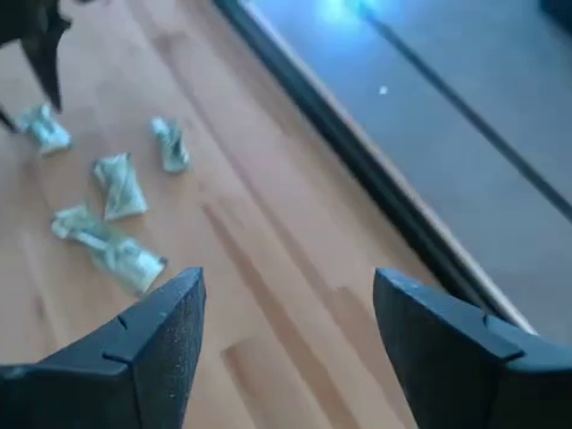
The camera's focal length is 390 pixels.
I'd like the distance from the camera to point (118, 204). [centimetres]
30.5 centimetres

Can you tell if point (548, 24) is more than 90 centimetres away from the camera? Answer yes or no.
Yes

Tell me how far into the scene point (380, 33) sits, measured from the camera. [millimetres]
1931 millimetres

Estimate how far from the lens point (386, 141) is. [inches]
62.4 inches

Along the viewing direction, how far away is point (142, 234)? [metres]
0.301 metres

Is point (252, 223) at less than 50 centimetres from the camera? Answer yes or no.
Yes

